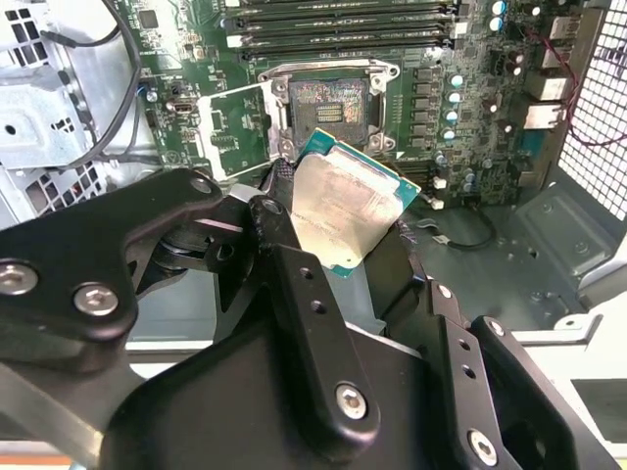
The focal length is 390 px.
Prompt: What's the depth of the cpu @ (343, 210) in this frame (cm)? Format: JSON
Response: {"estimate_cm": 14.3}

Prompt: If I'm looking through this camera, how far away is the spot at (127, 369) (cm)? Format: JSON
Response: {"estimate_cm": 6.2}

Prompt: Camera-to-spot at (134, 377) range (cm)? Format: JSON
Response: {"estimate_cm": 6.2}

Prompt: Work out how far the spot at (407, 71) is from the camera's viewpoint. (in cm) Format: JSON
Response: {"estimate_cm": 27.9}

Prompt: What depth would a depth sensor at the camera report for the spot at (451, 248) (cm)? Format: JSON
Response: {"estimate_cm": 30.7}

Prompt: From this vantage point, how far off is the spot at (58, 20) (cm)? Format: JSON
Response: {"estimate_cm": 27.6}

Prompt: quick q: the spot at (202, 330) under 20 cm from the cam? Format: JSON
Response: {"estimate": false}

